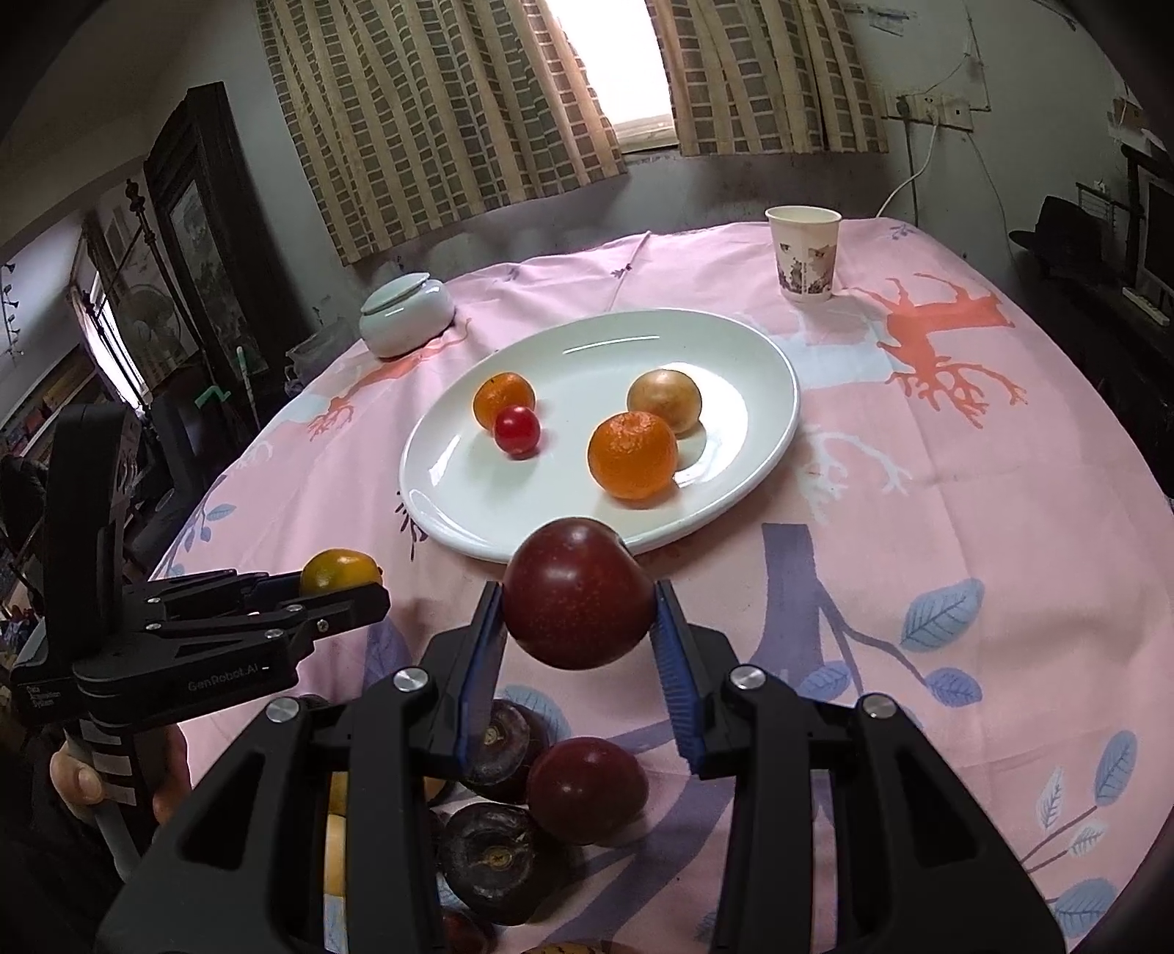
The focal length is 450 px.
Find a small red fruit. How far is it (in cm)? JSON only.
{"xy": [515, 428], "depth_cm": 28.1}
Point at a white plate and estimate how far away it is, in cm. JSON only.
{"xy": [475, 498], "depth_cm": 27.6}
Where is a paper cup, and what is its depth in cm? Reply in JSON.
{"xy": [805, 233], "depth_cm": 31.1}
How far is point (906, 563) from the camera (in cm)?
16.0
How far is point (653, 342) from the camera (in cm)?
34.4
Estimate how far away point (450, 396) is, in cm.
34.0
